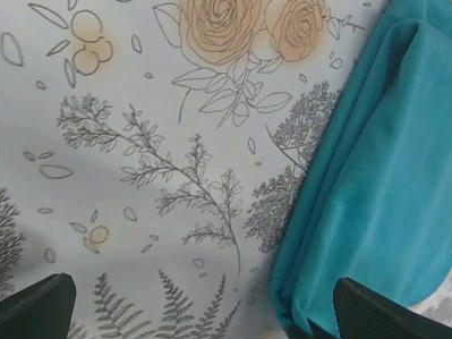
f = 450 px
to line up with the teal cloth at 428,125, should the gripper go left or right?
(A) right
(B) left
A
Depth from the camera, the fabric at 0,178 as reference: is the teal cloth at 428,125 farther or closer?
(A) farther
(B) closer
A
To get the teal cloth at 428,125 onto the fabric at 0,178, is the required image direction down or up?
(A) down
(B) up
A
Which horizontal side of the robot's hand does the fabric at 0,178 occupy in the photo?
(A) right
(B) left
B
